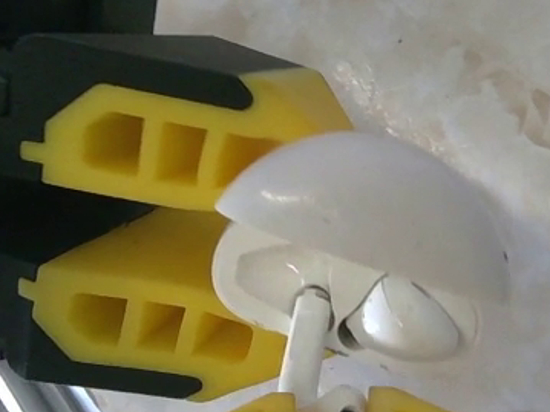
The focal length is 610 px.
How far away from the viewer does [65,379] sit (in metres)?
0.12

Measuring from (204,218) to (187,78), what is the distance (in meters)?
0.05

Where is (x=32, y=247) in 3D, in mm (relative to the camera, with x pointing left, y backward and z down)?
(46, -119, 8)

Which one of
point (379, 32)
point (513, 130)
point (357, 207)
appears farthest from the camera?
point (379, 32)

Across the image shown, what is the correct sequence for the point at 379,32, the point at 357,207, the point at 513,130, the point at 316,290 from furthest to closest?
the point at 379,32
the point at 513,130
the point at 316,290
the point at 357,207

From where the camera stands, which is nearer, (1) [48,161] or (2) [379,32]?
(1) [48,161]

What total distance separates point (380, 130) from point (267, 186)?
0.21m

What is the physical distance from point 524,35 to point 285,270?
20.7cm

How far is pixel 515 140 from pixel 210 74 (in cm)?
19.6

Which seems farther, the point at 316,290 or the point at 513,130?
the point at 513,130

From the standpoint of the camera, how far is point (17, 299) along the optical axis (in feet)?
0.38

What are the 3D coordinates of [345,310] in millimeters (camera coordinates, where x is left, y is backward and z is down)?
(-12, -102, 18)

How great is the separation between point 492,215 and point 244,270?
0.18 meters

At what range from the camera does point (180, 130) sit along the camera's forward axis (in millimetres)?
106

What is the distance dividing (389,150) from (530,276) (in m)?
0.20

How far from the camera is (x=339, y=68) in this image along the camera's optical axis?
297 mm

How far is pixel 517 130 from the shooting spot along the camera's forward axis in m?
0.26

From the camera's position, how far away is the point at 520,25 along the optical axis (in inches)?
10.22

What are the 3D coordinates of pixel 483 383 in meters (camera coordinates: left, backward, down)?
(-0.091, -0.257, 0.078)

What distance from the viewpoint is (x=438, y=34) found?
27.6 centimetres

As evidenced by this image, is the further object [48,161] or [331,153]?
[48,161]

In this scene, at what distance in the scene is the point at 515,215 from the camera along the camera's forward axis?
256 mm

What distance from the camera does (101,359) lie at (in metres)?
0.12
